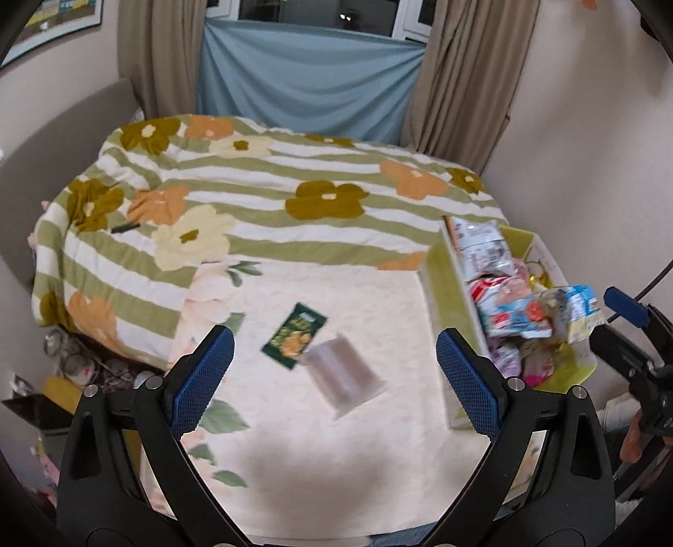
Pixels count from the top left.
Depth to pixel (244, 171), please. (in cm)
Close to 88.0 centimetres.
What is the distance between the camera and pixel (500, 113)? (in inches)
41.6 inches.
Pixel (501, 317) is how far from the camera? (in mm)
It's 268 millimetres away.
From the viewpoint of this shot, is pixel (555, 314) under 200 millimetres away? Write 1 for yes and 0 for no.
0
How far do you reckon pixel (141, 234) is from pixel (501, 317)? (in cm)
Roughly 92.0 centimetres in a straight line.
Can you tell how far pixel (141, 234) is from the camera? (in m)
The depth is 0.648 metres.
